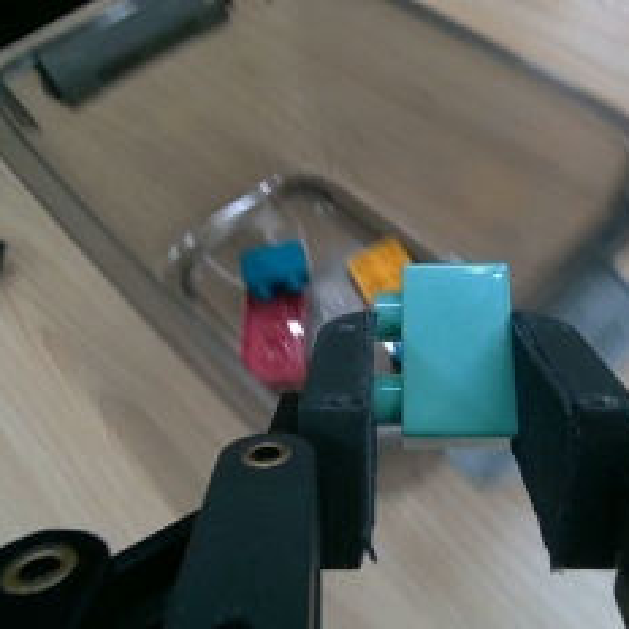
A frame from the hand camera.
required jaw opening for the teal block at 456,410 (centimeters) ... 1.7
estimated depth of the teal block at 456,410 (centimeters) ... 9.2
